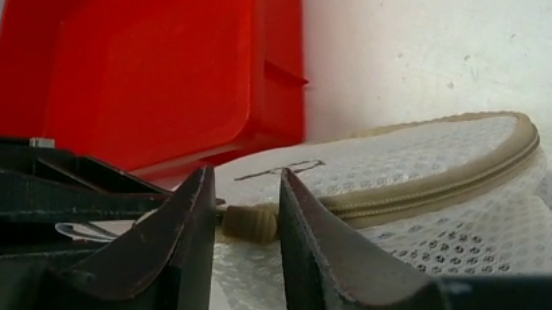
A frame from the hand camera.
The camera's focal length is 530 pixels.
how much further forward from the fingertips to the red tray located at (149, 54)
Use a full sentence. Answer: Moving straight along its axis, the tool tip reaches the level of the red tray located at (149, 54) after 30.5 cm.
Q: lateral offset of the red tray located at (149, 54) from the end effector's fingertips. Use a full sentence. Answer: Measured sideways from the fingers, the position of the red tray located at (149, 54) is 10.1 cm to the left.
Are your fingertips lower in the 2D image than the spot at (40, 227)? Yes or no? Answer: No.
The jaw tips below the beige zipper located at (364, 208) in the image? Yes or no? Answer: No.
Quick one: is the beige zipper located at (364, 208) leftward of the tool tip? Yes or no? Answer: no
